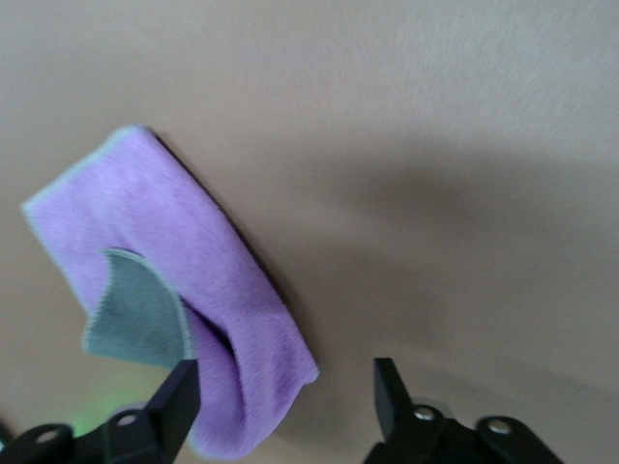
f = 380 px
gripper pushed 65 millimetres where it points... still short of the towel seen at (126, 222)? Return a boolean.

true

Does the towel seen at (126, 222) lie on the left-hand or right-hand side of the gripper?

left

